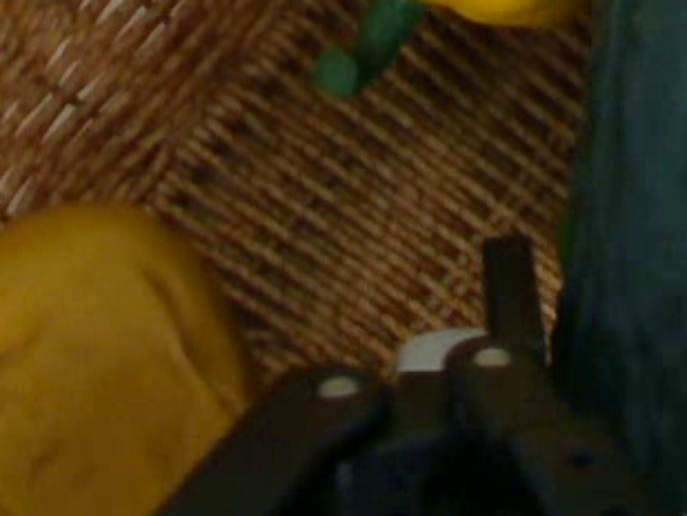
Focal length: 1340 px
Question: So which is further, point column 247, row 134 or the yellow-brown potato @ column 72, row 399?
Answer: point column 247, row 134

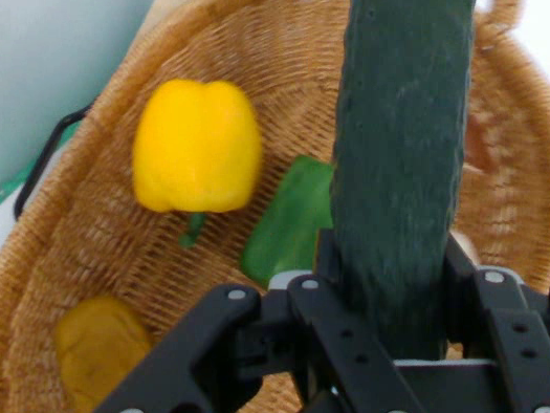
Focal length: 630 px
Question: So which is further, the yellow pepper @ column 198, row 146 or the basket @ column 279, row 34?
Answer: basket

